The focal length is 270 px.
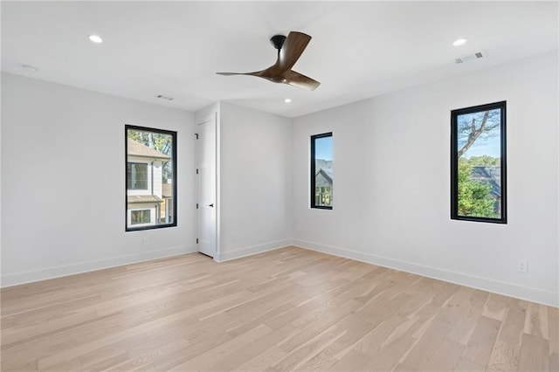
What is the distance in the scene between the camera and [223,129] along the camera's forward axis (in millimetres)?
4645

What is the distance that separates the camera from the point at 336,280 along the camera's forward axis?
364 centimetres

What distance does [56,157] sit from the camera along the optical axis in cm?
374

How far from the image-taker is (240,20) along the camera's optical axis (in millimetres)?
2318

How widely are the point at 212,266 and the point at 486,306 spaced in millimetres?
3487

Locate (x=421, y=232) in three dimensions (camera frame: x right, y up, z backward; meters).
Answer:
(1.99, -0.65, -3.85)

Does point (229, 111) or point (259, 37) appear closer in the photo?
point (259, 37)

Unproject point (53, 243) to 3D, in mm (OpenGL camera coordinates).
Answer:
(-3062, -776, -3729)

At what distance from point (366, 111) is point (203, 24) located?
2942mm

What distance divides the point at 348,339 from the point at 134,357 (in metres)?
1.66

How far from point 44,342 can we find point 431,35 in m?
4.28

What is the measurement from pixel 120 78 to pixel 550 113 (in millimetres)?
4997

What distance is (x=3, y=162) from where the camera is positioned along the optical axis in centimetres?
338

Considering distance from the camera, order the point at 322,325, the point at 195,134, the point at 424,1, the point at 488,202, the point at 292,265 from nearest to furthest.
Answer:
1. the point at 424,1
2. the point at 322,325
3. the point at 488,202
4. the point at 292,265
5. the point at 195,134

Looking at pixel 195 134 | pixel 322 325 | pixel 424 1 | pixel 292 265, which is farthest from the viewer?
pixel 195 134

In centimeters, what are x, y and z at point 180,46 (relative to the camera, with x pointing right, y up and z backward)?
(-100, 140, -277)

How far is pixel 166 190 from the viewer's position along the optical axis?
16.2 ft

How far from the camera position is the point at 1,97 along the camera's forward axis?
133 inches

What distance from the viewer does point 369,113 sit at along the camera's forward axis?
4.43 meters

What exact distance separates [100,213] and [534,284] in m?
5.59

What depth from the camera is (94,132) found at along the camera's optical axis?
13.3 ft

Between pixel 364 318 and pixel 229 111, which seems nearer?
pixel 364 318

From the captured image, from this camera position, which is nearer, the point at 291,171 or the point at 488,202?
the point at 488,202
